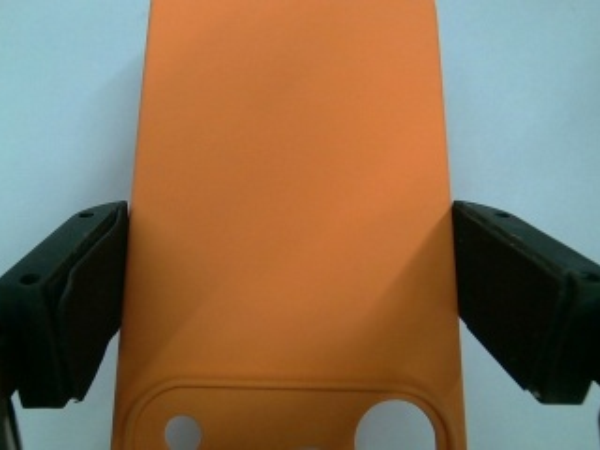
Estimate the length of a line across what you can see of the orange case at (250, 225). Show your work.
Actual size ≈ 6.9 cm
Endpoints: (132, 225), (450, 225)
Size in the image = 450 − 132 = 318 px
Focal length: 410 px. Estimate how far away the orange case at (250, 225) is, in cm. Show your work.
Distance from the camera = focal length × actual size ÷ size in the image = 410 × 6.9 ÷ 318 = 8.9 cm
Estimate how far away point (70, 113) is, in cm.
14.8
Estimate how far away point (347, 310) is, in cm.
8.5
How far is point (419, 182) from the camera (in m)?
0.090
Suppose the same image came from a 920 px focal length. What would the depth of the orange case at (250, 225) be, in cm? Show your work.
Distance from the camera = focal length × actual size ÷ size in the image = 920 × 6.9 ÷ 318 = 20.0 cm
